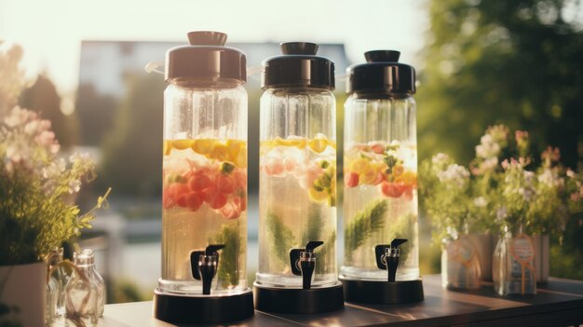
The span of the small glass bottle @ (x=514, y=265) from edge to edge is 0.08 m.
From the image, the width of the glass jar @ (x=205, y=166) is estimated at 0.13 m.
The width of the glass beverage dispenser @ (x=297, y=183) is 0.12 m.
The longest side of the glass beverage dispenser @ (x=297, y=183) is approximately 0.44 m.
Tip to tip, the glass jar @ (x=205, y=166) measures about 0.41 m.
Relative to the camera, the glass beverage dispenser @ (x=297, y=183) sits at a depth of 1.66 m.
